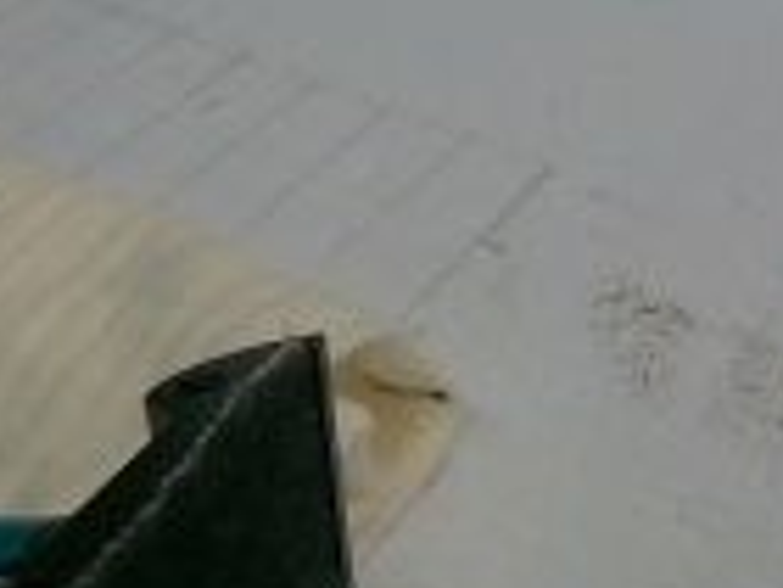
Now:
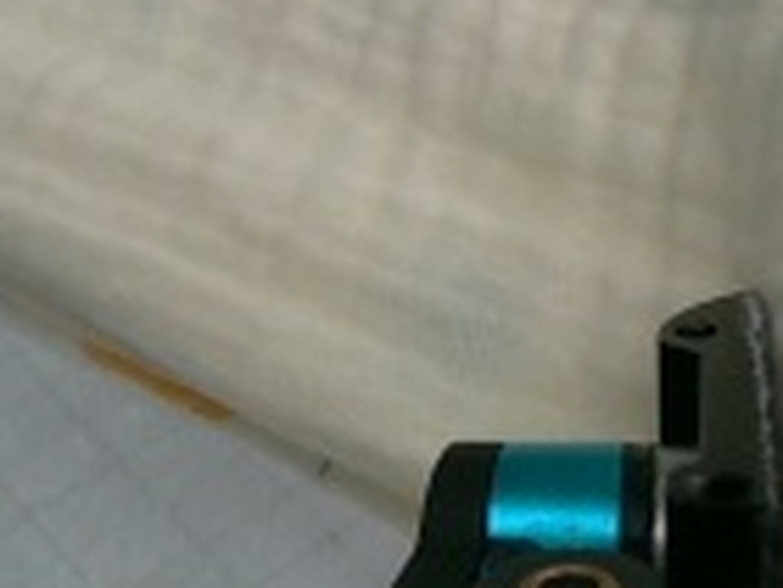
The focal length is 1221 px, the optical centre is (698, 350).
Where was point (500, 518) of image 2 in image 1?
on the gripper
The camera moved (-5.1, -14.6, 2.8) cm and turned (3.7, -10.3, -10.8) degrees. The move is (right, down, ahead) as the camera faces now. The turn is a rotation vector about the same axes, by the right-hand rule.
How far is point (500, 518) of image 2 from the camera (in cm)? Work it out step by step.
Same point in image 1: it moves with the camera, so can't triangulate
Depth: about 7.9 cm
